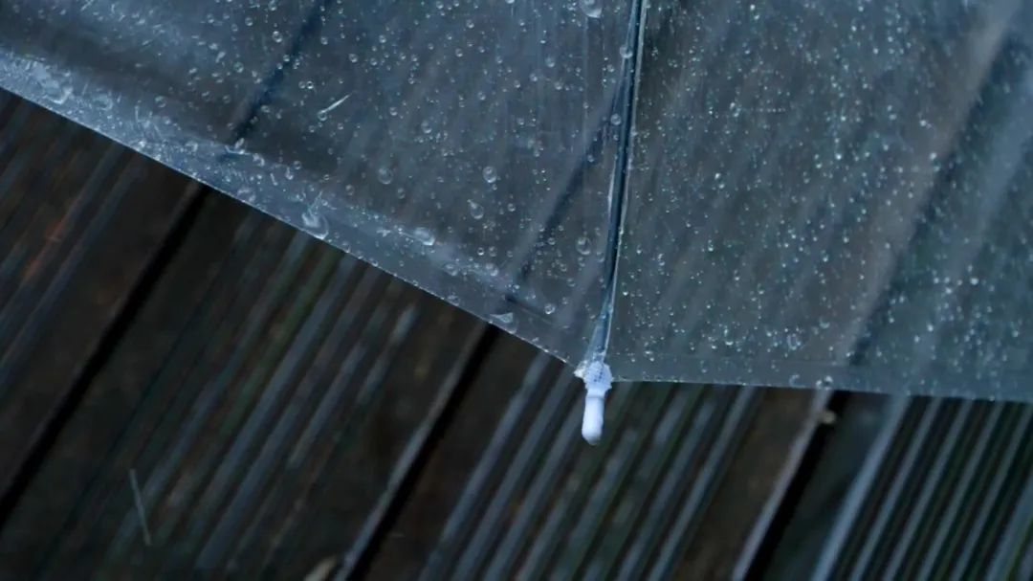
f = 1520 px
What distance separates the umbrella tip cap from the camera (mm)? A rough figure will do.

386 millimetres

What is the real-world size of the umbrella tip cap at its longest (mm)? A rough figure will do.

21 millimetres

